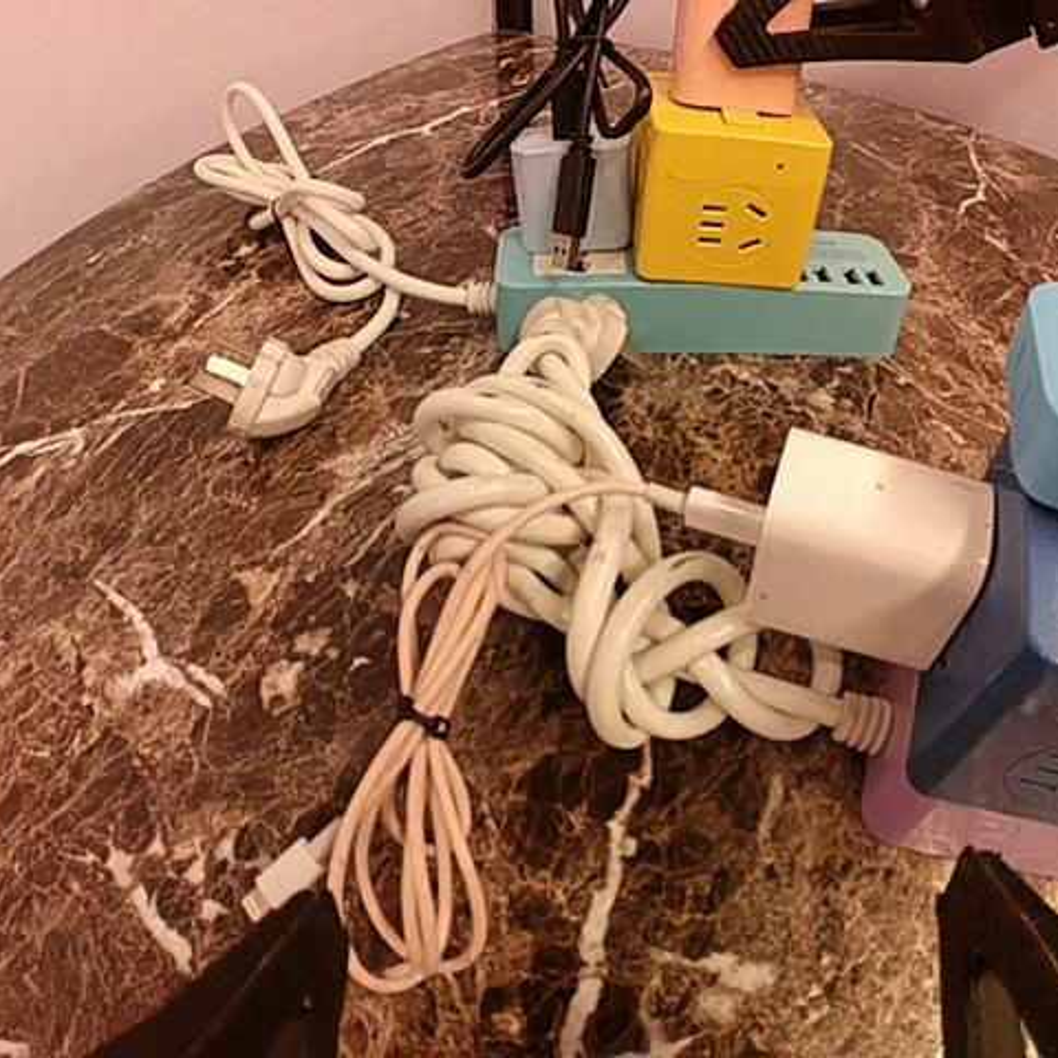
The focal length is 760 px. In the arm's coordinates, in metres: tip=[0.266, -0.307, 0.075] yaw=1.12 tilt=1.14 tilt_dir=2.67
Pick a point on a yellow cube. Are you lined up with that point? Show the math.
Yellow cube: pixel (730, 181)
Spot straight below the gripper: (605, 987)
Gap right in the image ≈ 0.043 m
Gap up in the image ≈ 0.212 m
Image right, in the arm's axes = (cos(yaw), sin(yaw)) = (cos(1.12), sin(1.12)) = (0.436, 0.900)
Image up, in the arm's axes = (-sin(yaw), cos(yaw)) = (-0.900, 0.436)
Move = gap right × image right + gap up × image up = 0.043 × (0.436, 0.900) + 0.212 × (-0.900, 0.436) = (-0.172, 0.131) m
New position = tip + move = (0.266, -0.307) + (-0.172, 0.131) = (0.094, -0.176) m
Distance to move = √((-0.172)² + 0.131²) = 0.216 m
Lined up (within 0.02 m)? 0.216 ≥ 0.02, so no
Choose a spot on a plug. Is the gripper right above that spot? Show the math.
Plug: pixel (278, 391)
Spot straight below the gripper: (605, 987)
Gap right in the image ≈ -0.106 m
Gap up in the image ≈ 0.169 m
Image right, in the arm's axes = (cos(yaw), sin(yaw)) = (cos(1.12), sin(1.12)) = (0.436, 0.900)
Image up, in the arm's axes = (-sin(yaw), cos(yaw)) = (-0.900, 0.436)
Move = gap right × image right + gap up × image up = -0.106 × (0.436, 0.900) + 0.169 × (-0.900, 0.436) = (-0.198, -0.022) m
New position = tip + move = (0.266, -0.307) + (-0.198, -0.022) = (0.068, -0.329) m
Distance to move = √((-0.198)² + (-0.022)²) = 0.199 m
Lined up (within 0.02 m)? 0.199 ≥ 0.02, so no
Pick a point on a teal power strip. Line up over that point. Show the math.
Teal power strip: pixel (847, 303)
Spot straight below the gripper: (605, 987)
Gap right in the image ≈ 0.094 m
Gap up in the image ≈ 0.218 m
Image right, in the arm's axes = (cos(yaw), sin(yaw)) = (cos(1.12), sin(1.12)) = (0.436, 0.900)
Image up, in the arm's axes = (-sin(yaw), cos(yaw)) = (-0.900, 0.436)
Move = gap right × image right + gap up × image up = 0.094 × (0.436, 0.900) + 0.218 × (-0.900, 0.436) = (-0.155, 0.180) m
New position = tip + move = (0.266, -0.307) + (-0.155, 0.180) = (0.111, -0.127) m
Distance to move = √((-0.155)² + 0.180²) = 0.238 m
Lined up before moving (within 0.02 m)? 0.238 ≥ 0.02, so no
